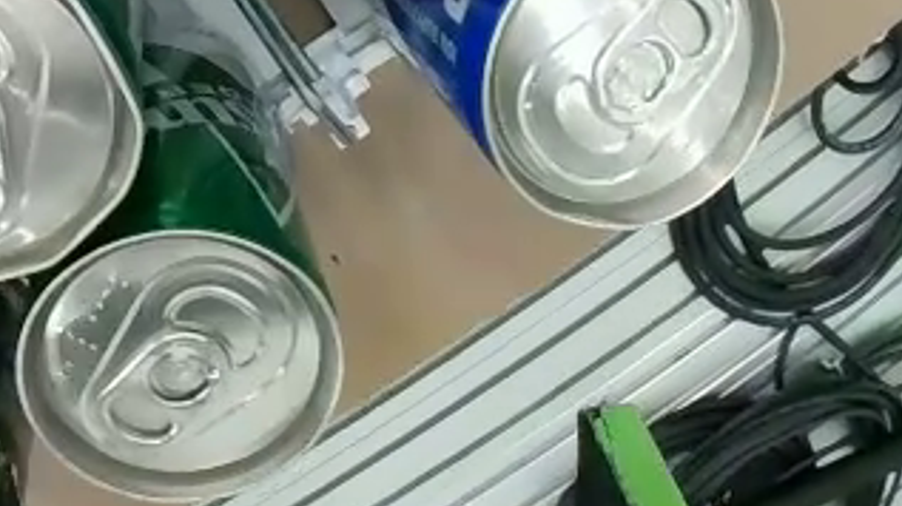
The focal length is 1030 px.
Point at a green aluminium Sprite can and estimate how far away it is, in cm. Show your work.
Position in the image: (183, 353)
Edge pixels: (103, 239), (340, 343)
Span in the image = sqrt((340 - 103)^2 + (343 - 239)^2) = 259 px
True span: about 4.0 cm
Depth = focal length * true span / span in the image = 1030 * 4.0 / 259 = 15.9 cm
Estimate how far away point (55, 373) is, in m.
0.156
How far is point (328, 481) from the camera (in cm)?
52.6
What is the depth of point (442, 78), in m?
0.166
